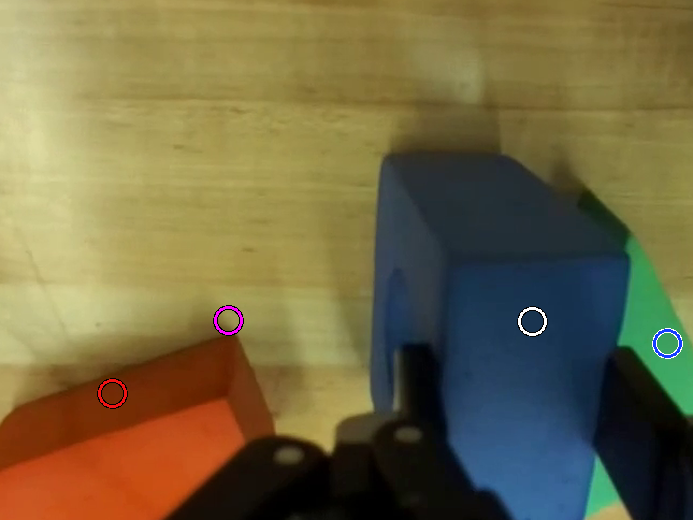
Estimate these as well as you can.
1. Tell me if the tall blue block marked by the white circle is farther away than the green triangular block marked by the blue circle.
No.
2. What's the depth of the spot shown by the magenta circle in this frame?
237 mm.
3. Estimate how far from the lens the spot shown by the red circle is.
226 mm.
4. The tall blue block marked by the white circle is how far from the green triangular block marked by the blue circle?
72 mm.
